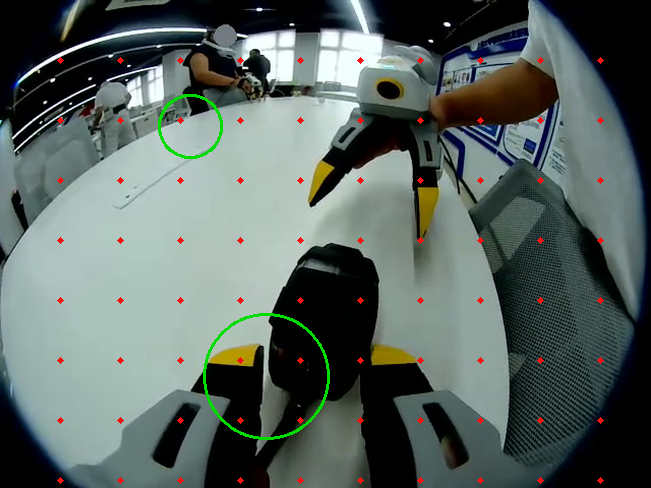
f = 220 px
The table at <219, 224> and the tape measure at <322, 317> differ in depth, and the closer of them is the tape measure.
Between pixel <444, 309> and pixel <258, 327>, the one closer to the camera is pixel <258, 327>.
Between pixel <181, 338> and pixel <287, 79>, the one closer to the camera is pixel <181, 338>.
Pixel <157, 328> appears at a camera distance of 0.138 m.
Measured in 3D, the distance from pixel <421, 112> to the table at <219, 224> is 0.260 m.
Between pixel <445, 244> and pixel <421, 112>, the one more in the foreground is pixel <421, 112>.
